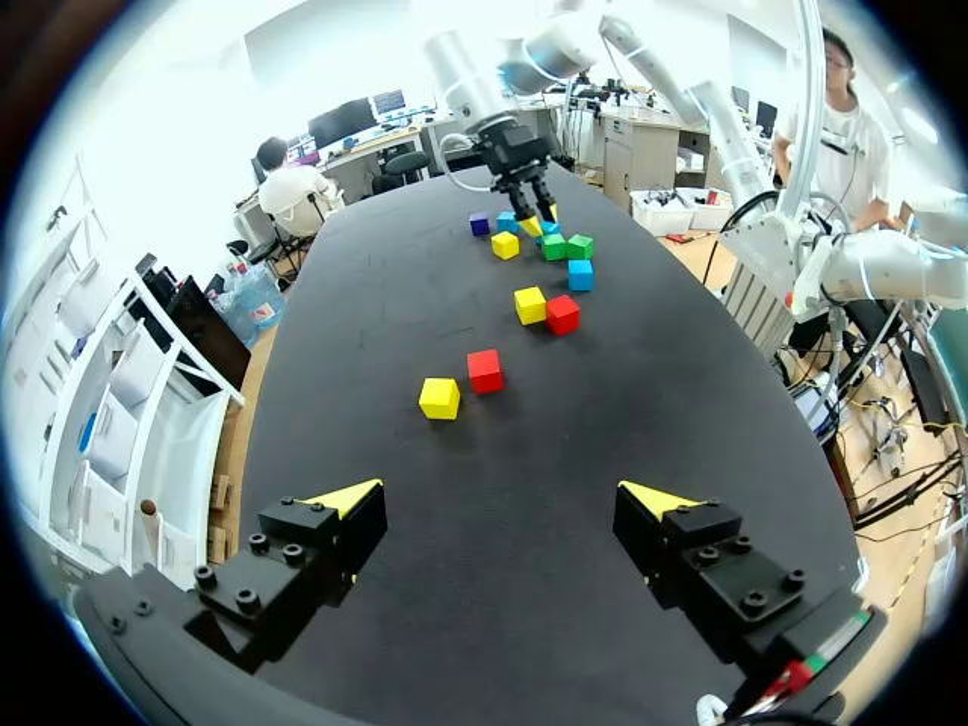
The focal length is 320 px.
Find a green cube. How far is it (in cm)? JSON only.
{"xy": [580, 245], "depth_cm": 42.7}
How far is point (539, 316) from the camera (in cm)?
37.5
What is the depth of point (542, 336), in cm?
36.9
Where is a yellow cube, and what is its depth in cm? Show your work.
Position in the image: (442, 394)
Endpoints: (419, 399), (459, 399)
Apparent span = 459 - 419 = 40 px
Real span ≈ 3.8 cm
Depth = focal length · real span / apparent span = 320 · 3.8 / 40 = 30.4 cm
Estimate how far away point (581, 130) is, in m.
2.022
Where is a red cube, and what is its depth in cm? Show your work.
Position in the image: (481, 363)
Endpoints: (481, 351), (489, 392)
Apparent span = √((489 - 481)² + (392 - 351)²) = 42 px
Real span ≈ 4.3 cm
Depth = focal length · real span / apparent span = 320 · 4.3 / 42 = 32.8 cm
